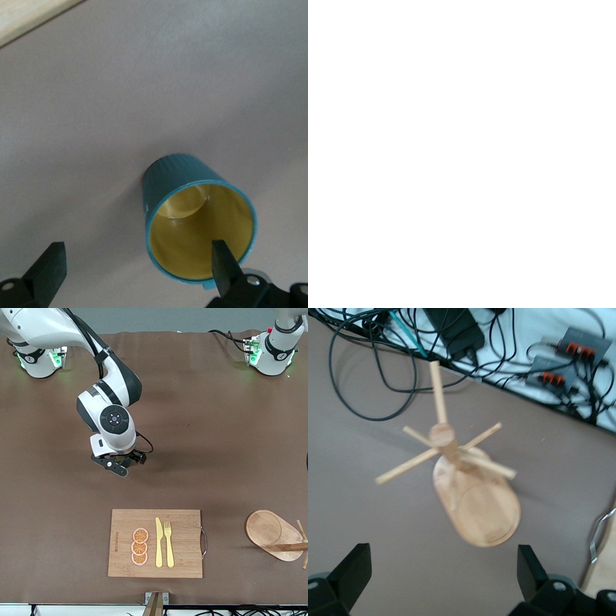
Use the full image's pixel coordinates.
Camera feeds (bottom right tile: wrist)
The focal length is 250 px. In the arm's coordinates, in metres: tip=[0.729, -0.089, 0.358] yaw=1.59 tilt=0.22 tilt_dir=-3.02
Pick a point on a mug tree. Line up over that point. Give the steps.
Mug tree: at (470, 488)
Spot straight below the gripper: (459, 518)
Offset right in the image ≈ 0.023 m
Offset up in the image ≈ 0.062 m
Image right, in the arm's axes = (cos(yaw), sin(yaw)) = (cos(1.59), sin(1.59)) = (-0.019, 1.000)
Image up, in the arm's axes = (-sin(yaw), cos(yaw)) = (-1.000, -0.019)
Move = offset right × image right + offset up × image up = 0.023 × (-0.019, 1.000) + 0.062 × (-1.000, -0.019) = (-0.062, 0.022) m
Target = tip + move = (0.729, -0.089) + (-0.062, 0.022) = (0.667, -0.067) m
Distance to move = √((-0.062)² + 0.022²) = 0.066 m
Already lined up (within 0.02 m)? 0.066 ≥ 0.02, so no
